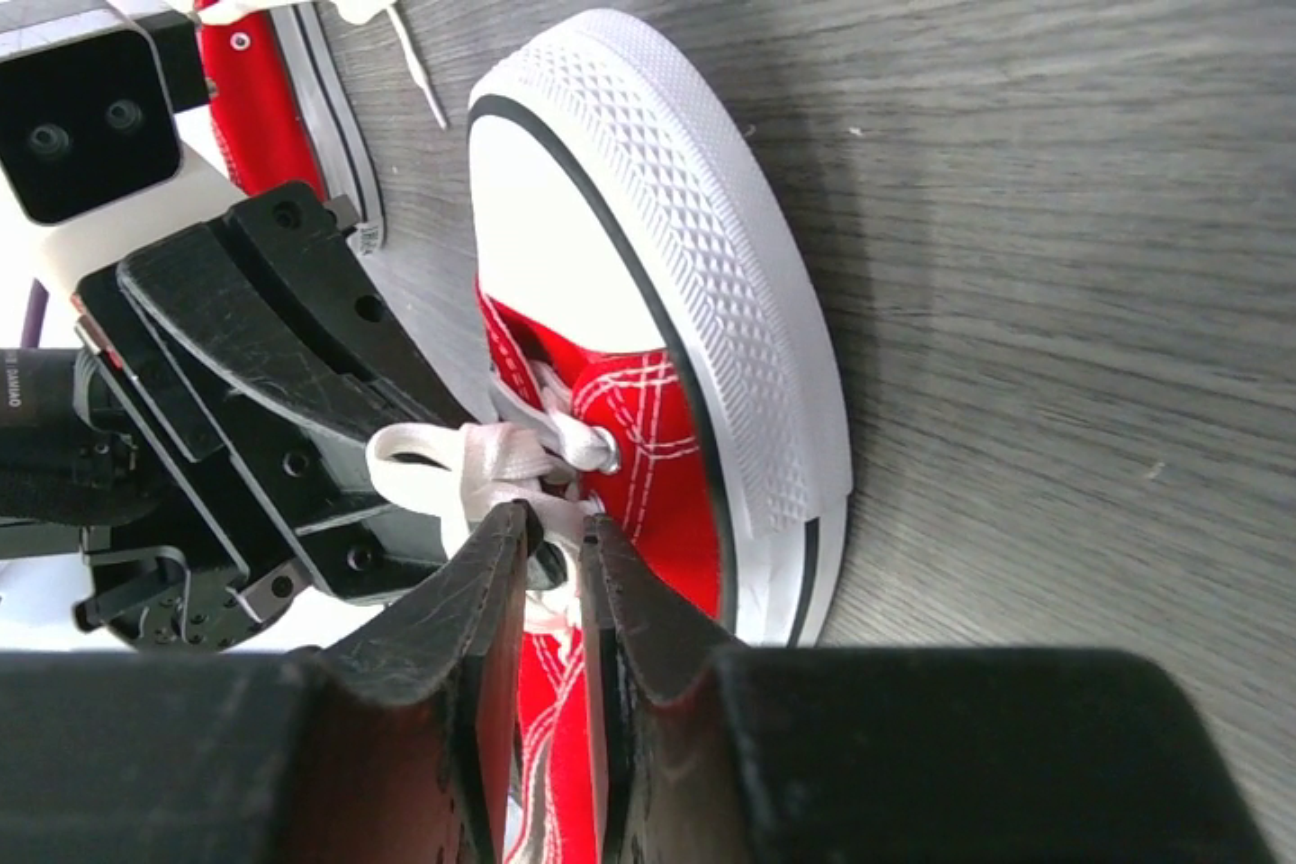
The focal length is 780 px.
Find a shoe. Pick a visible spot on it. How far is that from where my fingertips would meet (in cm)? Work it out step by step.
Where the fingertips would meet: pixel (549, 522), depth ≈ 14.9 cm
Shoe: pixel (665, 368), depth ≈ 13.0 cm
Forward = object depth - fingertip depth = 13.0 - 14.9 = -1.9 cm
Right of the fingertips ≈ 2.0 cm
Down from the fingertips ≈ -2.8 cm
Straight-line distance = √(forward² + right² + down²) = √((-1.9)² + 2.0² + (-2.8)²) = 3.9 cm
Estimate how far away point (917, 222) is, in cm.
12.0
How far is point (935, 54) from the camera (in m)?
0.110
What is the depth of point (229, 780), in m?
0.031
